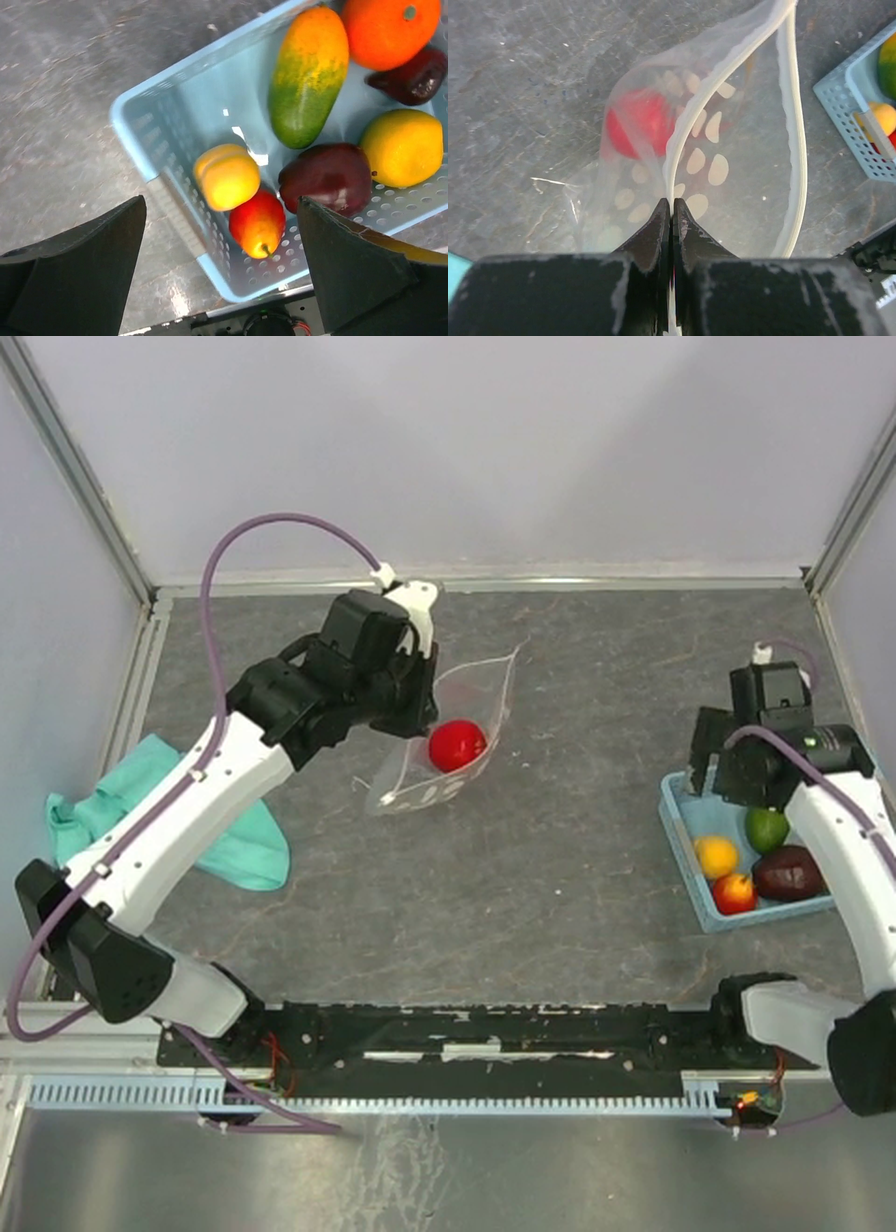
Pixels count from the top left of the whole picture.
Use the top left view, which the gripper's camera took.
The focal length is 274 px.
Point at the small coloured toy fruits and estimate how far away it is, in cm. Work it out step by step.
Location: (308, 77)
Edge pixels: (276, 63), (339, 91)
Size in pixels = sqrt((339 - 276)^2 + (91 - 63)^2) = 69 px
True size ≈ 5.9 cm
Distance = focal length * true size / size in pixels = 274 * 5.9 / 69 = 23.4 cm
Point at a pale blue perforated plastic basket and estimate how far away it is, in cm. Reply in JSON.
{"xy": [167, 119], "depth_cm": 27.8}
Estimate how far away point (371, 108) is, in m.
0.29
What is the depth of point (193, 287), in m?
0.35
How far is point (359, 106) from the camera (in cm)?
28.8
